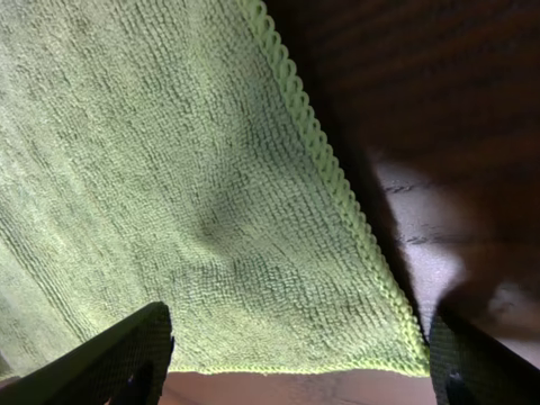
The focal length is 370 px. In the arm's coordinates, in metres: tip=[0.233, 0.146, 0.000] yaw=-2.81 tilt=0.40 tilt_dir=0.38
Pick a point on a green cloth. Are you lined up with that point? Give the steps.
Green cloth: at (147, 186)
Where the gripper would land: (311, 313)
Error right in the image ≈ -0.057 m
Error up in the image ≈ 0.028 m
Image right, in the arm's axes = (cos(yaw), sin(yaw)) = (cos(-2.81), sin(-2.81)) = (-0.946, -0.326)
Image up, in the arm's axes = (-sin(yaw), cos(yaw)) = (0.326, -0.946)
Move = error right × image right + error up × image up = -0.057 × (-0.946, -0.326) + 0.028 × (0.326, -0.946) = (0.063, -0.008) m
Target = tip + move = (0.233, 0.146) + (0.063, -0.008) = (0.296, 0.138) m
Distance to move = √(0.063² + (-0.008)²) = 0.064 m
Lined up (within 0.02 m)? 0.064 ≥ 0.02, so no
